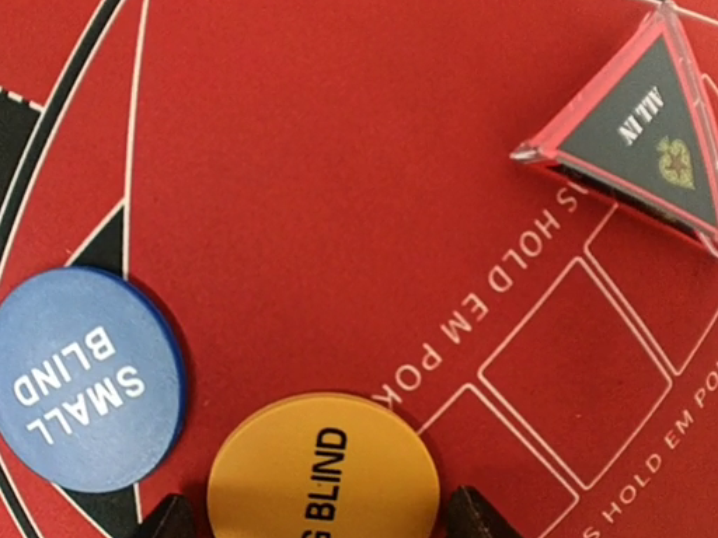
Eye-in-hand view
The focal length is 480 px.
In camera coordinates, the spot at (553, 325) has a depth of 10 cm.
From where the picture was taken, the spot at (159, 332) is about 9 cm away.
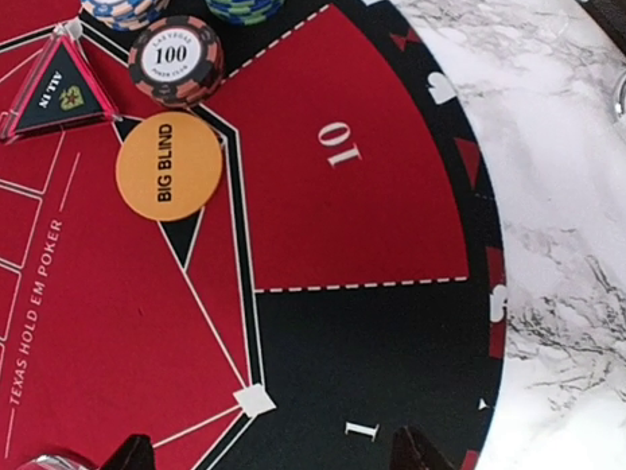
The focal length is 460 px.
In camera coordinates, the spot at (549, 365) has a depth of 18 cm.
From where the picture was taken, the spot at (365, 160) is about 19 cm away.
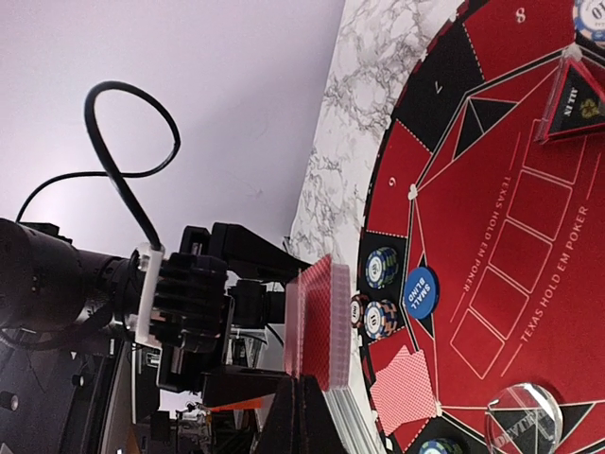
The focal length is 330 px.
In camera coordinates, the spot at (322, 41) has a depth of 61 cm.
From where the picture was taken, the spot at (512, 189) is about 20 cm away.
